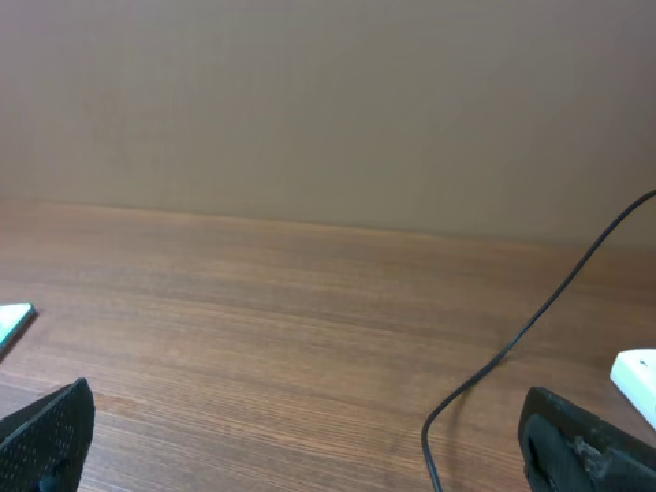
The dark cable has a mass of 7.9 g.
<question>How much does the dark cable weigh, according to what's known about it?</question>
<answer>7.9 g</answer>
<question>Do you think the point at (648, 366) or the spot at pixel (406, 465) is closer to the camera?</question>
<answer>The spot at pixel (406, 465), by the look of it.</answer>
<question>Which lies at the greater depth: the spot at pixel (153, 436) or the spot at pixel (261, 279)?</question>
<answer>Probably the spot at pixel (261, 279).</answer>
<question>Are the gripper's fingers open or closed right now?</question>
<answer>The gripper is open, with its fingers spread wide apart.</answer>
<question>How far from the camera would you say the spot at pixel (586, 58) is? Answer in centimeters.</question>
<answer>Roughly 49.3 cm.</answer>
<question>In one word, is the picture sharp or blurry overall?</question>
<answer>Sharp</answer>
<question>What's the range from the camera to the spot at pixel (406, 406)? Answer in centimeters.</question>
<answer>About 33.6 cm.</answer>
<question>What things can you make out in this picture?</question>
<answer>A wooden surface, a plain wall, a dark cable, two partly visible pale objects at the sides, and two black gripper fingers.</answer>
